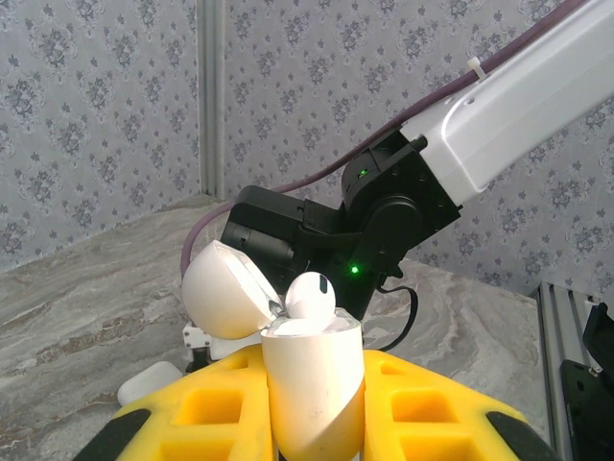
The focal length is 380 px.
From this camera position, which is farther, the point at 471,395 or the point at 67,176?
the point at 67,176

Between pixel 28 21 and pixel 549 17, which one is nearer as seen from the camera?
pixel 549 17

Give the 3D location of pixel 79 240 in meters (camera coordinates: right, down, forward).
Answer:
(-0.408, 0.017, 0.654)

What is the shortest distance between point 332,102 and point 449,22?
0.238 m

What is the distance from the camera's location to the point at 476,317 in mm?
553

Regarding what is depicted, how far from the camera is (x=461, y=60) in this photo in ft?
1.993

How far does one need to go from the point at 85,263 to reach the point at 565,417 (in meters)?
0.663

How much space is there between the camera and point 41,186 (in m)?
0.574

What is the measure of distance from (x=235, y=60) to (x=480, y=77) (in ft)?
2.193

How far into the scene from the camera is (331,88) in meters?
0.720

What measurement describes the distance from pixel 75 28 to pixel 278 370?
682mm

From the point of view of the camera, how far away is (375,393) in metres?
0.070

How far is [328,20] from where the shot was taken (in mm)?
677

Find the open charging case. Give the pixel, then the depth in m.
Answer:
(312,385), 0.069 m

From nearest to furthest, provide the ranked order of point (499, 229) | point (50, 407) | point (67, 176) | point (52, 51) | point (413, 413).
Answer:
point (413, 413), point (50, 407), point (52, 51), point (67, 176), point (499, 229)

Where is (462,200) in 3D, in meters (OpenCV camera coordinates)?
(0.098, -0.020, 0.243)

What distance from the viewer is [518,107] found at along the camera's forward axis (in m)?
0.223

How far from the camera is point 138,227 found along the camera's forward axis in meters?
0.695
